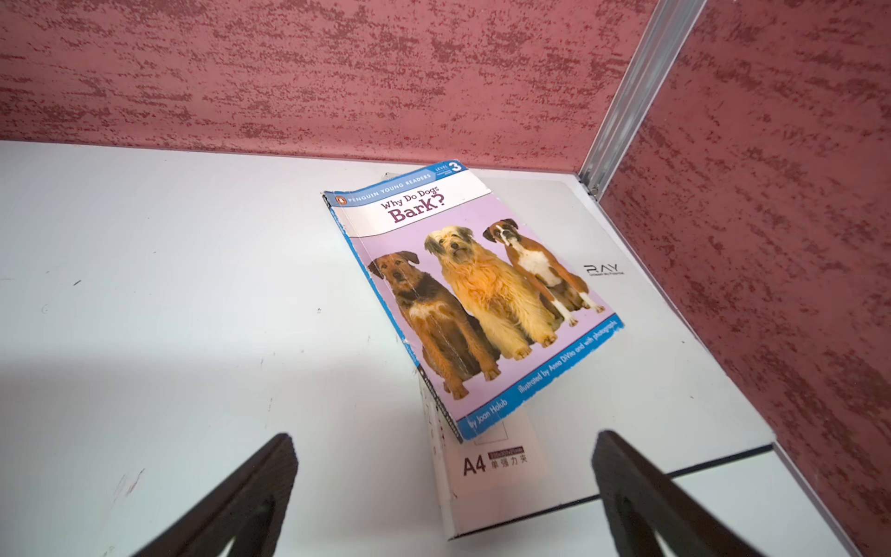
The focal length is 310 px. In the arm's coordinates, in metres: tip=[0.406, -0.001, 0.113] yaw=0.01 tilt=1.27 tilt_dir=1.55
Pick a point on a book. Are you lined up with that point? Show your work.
Book: pixel (473, 298)
Spot straight below the gripper: (423, 522)
Error right in the image ≈ 0.030 m
Error up in the image ≈ 0.124 m
Image right, in the arm's axes = (cos(yaw), sin(yaw)) = (cos(0.01), sin(0.01)) = (1.000, 0.010)
Image up, in the arm's axes = (-sin(yaw), cos(yaw)) = (-0.010, 1.000)
Move = error right · image right + error up · image up = 0.030 · (1.000, 0.010) + 0.124 · (-0.010, 1.000) = (0.029, 0.124) m
New position = tip + move = (0.406, -0.001) + (0.029, 0.124) = (0.435, 0.123) m
Distance to move = √(0.029² + 0.124²) = 0.127 m
Lined up (within 0.02 m)? 0.127 ≥ 0.02, so no
